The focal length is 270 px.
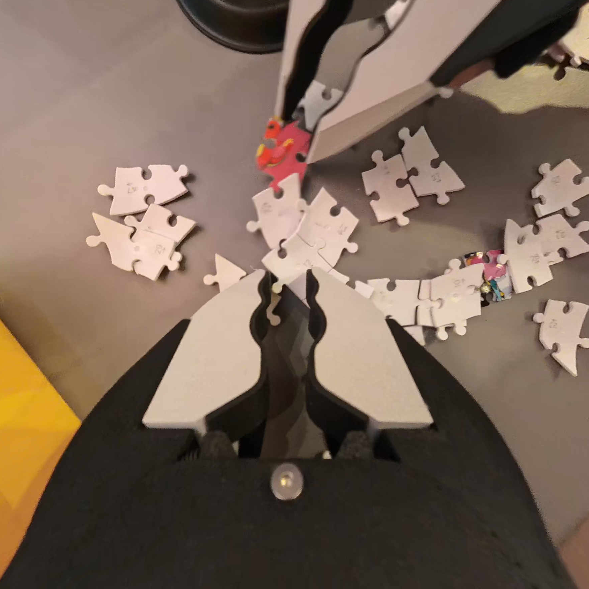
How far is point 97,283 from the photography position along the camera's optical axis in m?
0.139

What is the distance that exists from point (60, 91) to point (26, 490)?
0.596ft

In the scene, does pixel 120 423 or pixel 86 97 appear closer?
pixel 120 423

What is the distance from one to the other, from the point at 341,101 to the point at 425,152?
0.071 m

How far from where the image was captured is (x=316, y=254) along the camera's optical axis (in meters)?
0.146

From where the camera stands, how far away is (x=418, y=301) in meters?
0.150

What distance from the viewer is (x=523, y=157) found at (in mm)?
157

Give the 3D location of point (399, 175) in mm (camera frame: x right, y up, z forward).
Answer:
(58, 66, 150)

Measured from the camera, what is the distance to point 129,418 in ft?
0.205

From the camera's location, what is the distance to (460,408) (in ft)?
0.217

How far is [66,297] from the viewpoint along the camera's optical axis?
0.137 meters

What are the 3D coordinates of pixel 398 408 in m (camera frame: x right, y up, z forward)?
(0.025, -0.028, 0.066)

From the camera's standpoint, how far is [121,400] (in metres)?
0.066

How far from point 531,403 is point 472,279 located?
81mm

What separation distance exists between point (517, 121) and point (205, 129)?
17.6 cm

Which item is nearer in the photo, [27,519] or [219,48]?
[27,519]

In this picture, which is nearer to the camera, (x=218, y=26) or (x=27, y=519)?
(x=27, y=519)
